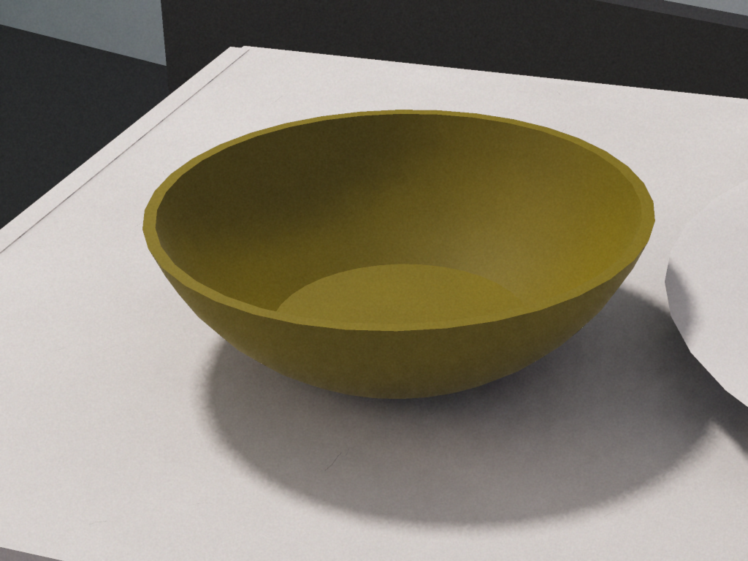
Prompt: Which is at less depth: pixel (36, 57) or pixel (55, 334)? Reply in plain English.
Response: Comparing pixel (36, 57) and pixel (55, 334), the smaller distance from the camera belongs to pixel (55, 334).

Prompt: distance camera the bowl @ (399, 245)
Round it. Reply in plain English.
Response: The distance from the camera to the bowl @ (399, 245) is 45cm.

Prompt: Does pixel (648, 0) fall at a range of less than 130cm from the camera?
Response: Yes.

Prompt: Do you think pixel (231, 68) or pixel (331, 408) is closer to the camera? Reply in plain English.
Response: Of pixel (231, 68) and pixel (331, 408), nearest the camera position is pixel (331, 408).

